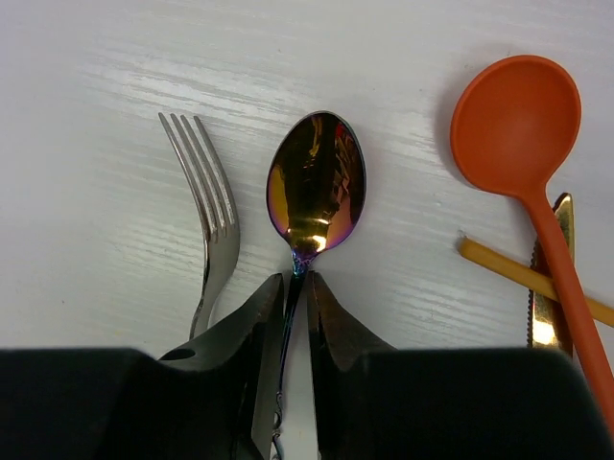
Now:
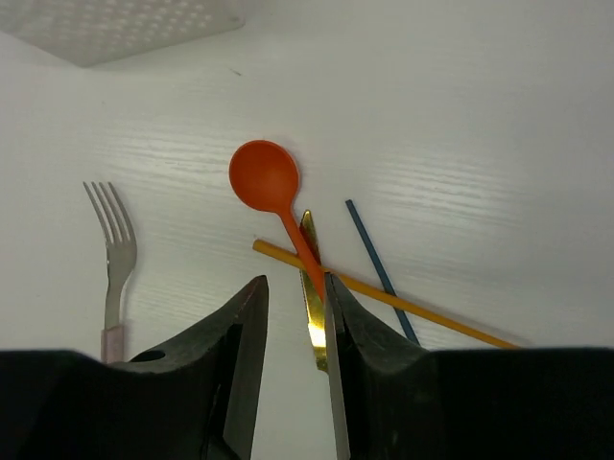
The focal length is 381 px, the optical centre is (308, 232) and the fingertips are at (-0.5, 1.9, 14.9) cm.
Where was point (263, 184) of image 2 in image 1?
[505, 144]
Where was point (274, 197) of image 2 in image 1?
[518, 170]
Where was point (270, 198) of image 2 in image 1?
[510, 170]
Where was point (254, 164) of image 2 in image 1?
[502, 105]
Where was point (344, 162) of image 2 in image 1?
out of view
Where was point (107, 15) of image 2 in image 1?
out of view
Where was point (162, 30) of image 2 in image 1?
out of view
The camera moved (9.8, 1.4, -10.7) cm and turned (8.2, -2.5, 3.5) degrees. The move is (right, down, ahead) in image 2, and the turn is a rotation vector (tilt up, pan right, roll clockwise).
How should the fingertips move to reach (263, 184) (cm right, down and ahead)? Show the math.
Same point in image 1: (505, 144)
Lens distortion: small
Without the rotation = (505, 144) rotated by (-8.2, 2.5, -3.5) degrees = (517, 186)
Disparity in x = 517 - 263 = 254 px
Pixels from centre = 517 - 308 = 209 px
Depth = (focal length · move right - pixels from centre · move ahead) / disparity = (381 · 9.8 - 209 · (-10.7)) / 254 = (3733.8 - (-2236.3)) / 254 = 5970.1 / 254 = 23.5 cm
Right of the camera = (x - centre x) · depth / focal length = (263 - 308) · 23.5 / 381 = -2.8 cm
Down from the camera = (y - centre y) · depth / focal length = (184 - 232) · 23.5 / 381 = -3.0 cm
Offset = (right, down, depth) - fingertips = (-2.8, -3.0, 23.5) - (-0.5, 1.9, 14.9) = (-2.3, -4.9, 8.6) cm
Is that point where the fingertips would close? no
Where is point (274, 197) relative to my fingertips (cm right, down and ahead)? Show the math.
Same point in image 1: (518, 170)
Lens distortion: small
Without the rotation = (518, 170) rotated by (-8.2, 2.5, -3.5) degrees = (534, 211)
Disparity in x = 534 - 274 = 260 px
Pixels from centre = 534 - 308 = 226 px
Depth = (focal length · move right - pixels from centre · move ahead) / disparity = (381 · 9.8 - 226 · (-10.7)) / 260 = (3733.8 - (-2418.2)) / 260 = 6152 / 260 = 23.7 cm
Right of the camera = (x - centre x) · depth / focal length = (274 - 308) · 23.7 / 381 = -2.1 cm
Down from the camera = (y - centre y) · depth / focal length = (197 - 232) · 23.7 / 381 = -2.2 cm
Offset = (right, down, depth) - fingertips = (-2.1, -2.2, 23.7) - (-0.5, 1.9, 14.9) = (-1.6, -4.1, 8.8) cm
Is that point where the fingertips would close? no
